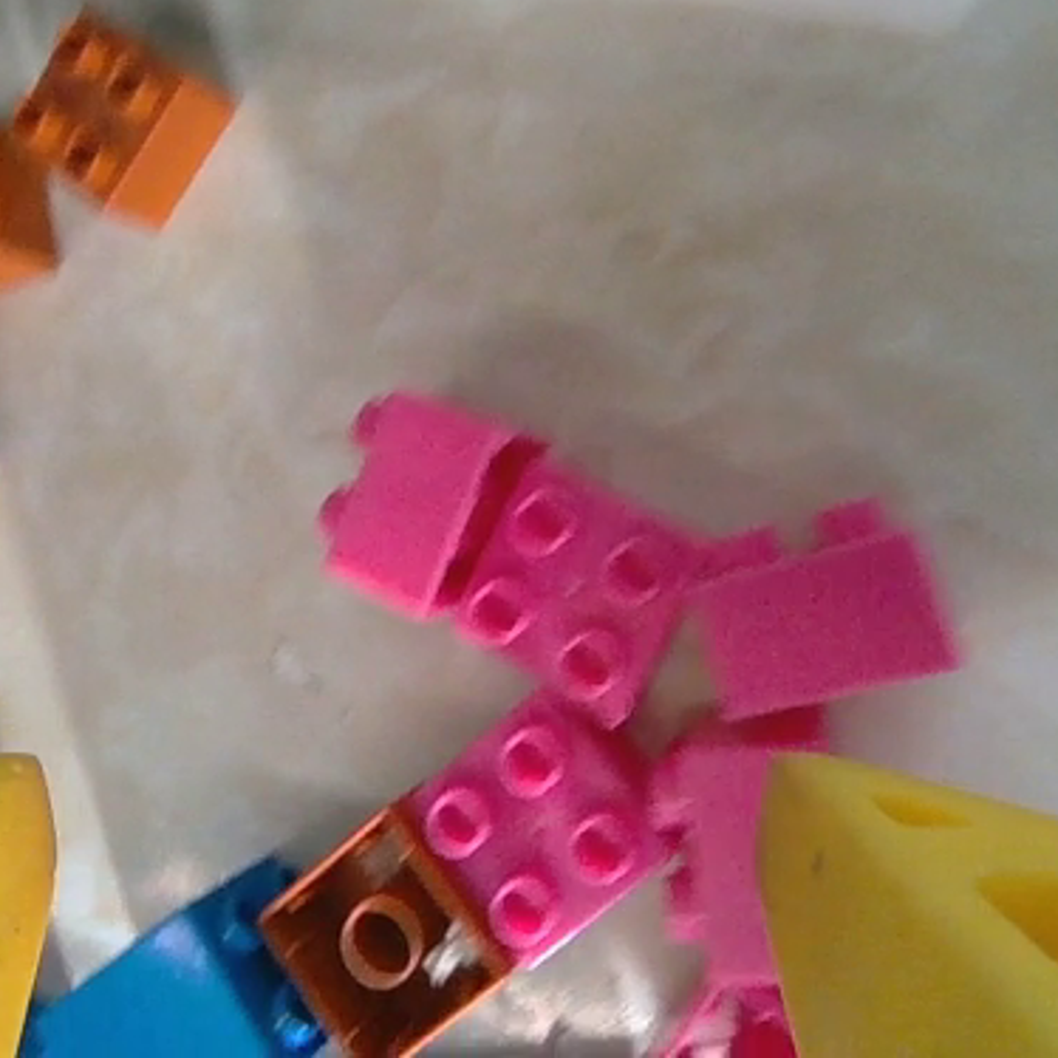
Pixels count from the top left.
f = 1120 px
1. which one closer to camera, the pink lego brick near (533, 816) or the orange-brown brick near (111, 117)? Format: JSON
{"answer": "pink lego brick"}
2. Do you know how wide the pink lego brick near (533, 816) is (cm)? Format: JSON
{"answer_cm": 3.5}
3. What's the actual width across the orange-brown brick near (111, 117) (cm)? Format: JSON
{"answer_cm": 3.6}
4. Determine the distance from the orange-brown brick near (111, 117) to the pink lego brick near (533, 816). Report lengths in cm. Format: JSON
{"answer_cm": 14.8}
